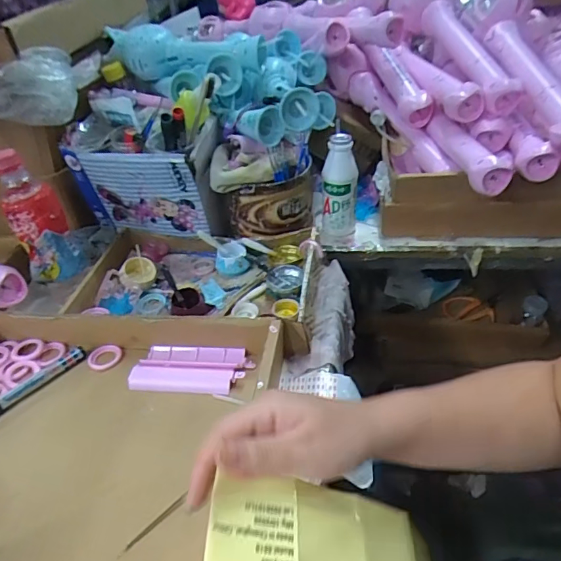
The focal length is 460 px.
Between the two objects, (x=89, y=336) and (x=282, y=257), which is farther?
(x=282, y=257)

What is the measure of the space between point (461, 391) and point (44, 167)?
567 mm

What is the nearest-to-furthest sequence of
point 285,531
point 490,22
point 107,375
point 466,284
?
point 285,531 < point 107,375 < point 490,22 < point 466,284

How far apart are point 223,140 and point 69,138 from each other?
19.5cm

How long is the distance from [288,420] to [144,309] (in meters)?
0.355

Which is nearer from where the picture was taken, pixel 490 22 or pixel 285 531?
pixel 285 531

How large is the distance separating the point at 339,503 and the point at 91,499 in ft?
0.780

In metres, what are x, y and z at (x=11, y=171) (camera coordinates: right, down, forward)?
(-0.300, -0.121, 0.514)

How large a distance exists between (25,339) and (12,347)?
0.016m

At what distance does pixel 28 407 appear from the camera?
1.572 ft

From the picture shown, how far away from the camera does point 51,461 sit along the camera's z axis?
435 mm

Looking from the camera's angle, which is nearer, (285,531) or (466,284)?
(285,531)

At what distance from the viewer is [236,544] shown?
23.7 cm

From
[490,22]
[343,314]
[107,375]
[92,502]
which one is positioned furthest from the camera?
[490,22]

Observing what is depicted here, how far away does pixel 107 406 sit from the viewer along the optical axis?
1.567ft

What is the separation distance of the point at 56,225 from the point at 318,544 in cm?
46.2

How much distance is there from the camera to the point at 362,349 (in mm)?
897

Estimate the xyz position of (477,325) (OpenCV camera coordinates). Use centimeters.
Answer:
(36.9, 8.4, 86.2)

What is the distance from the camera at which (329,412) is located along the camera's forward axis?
0.286 m

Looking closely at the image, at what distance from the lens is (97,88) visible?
0.620 meters

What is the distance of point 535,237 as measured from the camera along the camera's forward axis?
0.661m

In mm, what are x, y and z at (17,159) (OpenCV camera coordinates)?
(-293, -134, 513)

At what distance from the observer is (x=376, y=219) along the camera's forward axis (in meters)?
0.730
